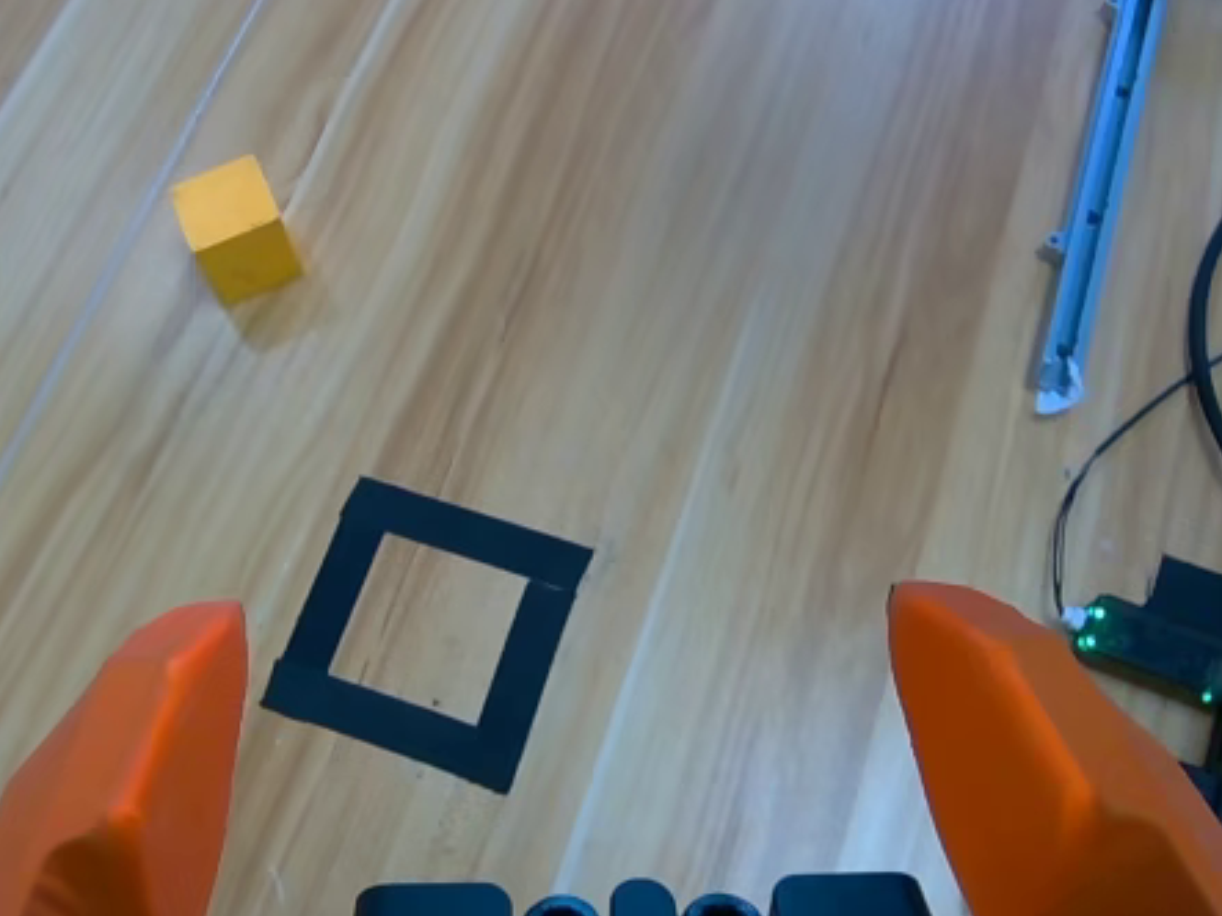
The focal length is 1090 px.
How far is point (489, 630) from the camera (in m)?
0.422
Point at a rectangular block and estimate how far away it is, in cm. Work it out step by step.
Pixel: (235, 230)
Edges: (210, 169), (259, 292)
Apparent size = sqrt((259 - 210)^2 + (292 - 169)^2) = 132 px
Real size ≈ 5.4 cm
Depth = focal length * real size / apparent size = 1090 * 5.4 / 132 = 44.6 cm
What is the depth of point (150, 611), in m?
0.439
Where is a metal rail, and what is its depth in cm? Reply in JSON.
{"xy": [1099, 177], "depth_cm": 45.0}
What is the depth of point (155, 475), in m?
0.460
